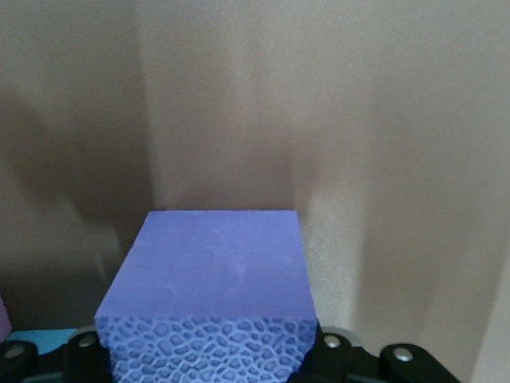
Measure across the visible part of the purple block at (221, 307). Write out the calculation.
Actual size ≈ 5.8 cm
Edges: (98, 309), (313, 307)
Size in pixels = √((313 − 98)² + (309 − 307)²) = 215 px
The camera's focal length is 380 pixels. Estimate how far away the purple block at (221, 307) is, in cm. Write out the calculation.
Distance = focal length × actual size / size in pixels = 380 × 5.8 / 215 = 10.3 cm
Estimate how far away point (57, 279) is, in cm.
16.7
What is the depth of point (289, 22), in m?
0.127
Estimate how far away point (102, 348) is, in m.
0.108
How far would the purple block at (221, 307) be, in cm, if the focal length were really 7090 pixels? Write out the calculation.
Distance = focal length × actual size / size in pixels = 7090 × 5.8 / 215 = 191.3 cm
